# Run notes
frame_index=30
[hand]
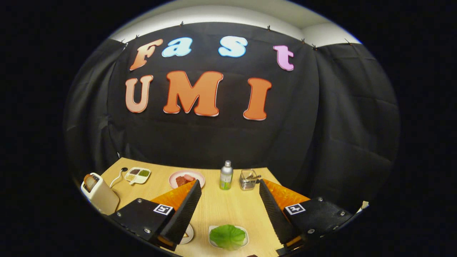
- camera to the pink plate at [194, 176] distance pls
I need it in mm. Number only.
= 577
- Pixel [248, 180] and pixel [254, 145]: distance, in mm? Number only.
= 316
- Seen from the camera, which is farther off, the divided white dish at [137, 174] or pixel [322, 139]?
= pixel [322, 139]
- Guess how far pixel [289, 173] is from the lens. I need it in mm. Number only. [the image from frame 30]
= 870
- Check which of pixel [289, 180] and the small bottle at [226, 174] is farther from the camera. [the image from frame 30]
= pixel [289, 180]
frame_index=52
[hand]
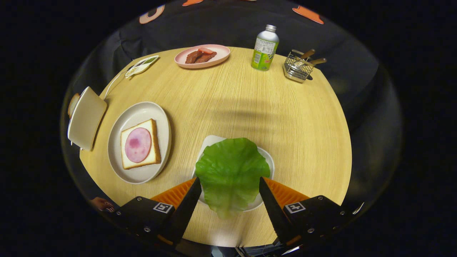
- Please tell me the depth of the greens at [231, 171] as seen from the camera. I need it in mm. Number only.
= 179
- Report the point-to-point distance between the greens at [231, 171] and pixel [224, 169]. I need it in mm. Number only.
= 12
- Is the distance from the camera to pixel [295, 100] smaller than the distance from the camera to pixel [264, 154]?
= No.
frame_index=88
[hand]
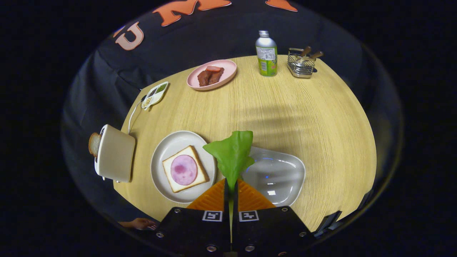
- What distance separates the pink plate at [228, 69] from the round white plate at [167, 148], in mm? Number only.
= 377
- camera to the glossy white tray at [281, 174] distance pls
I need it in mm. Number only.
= 201
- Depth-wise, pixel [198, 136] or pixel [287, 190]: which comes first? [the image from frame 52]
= pixel [287, 190]
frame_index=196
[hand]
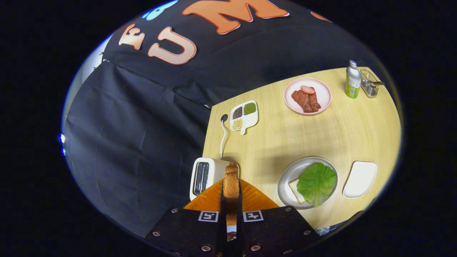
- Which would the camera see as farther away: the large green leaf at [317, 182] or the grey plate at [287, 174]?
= grey plate
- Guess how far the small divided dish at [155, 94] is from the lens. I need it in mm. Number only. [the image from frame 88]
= 445
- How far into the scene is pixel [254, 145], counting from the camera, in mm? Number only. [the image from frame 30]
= 766
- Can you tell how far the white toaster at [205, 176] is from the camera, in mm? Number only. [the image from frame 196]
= 359
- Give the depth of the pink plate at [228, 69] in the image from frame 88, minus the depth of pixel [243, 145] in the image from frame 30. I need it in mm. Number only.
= -377
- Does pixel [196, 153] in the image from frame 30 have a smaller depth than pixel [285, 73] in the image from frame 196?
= No.
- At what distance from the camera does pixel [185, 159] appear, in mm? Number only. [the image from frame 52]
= 199
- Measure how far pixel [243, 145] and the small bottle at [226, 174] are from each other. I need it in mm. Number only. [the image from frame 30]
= 326
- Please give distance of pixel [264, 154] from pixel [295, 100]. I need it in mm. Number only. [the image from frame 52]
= 186
